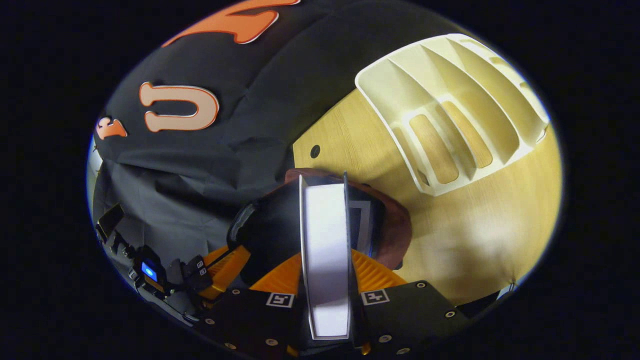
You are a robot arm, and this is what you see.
**Can you see whether pixel <387, 218> or pixel <339, 216> is farther from the camera?**
Pixel <387, 218> is farther.

**Any idea how far pixel <420, 204> is from pixel <387, 218>? (Unit: centimeters)**
About 8.0 cm apart.

**I want to know how far pixel <439, 203> is from the camera. (Unit: centimeters)**
Depth: 24.3 cm.

**Say the depth of pixel <420, 204>. (Unit: centimeters)**
The camera is 27.5 cm from pixel <420, 204>.

**Which is at less depth: pixel <385, 180> or pixel <343, 224>?**
That would be pixel <343, 224>.

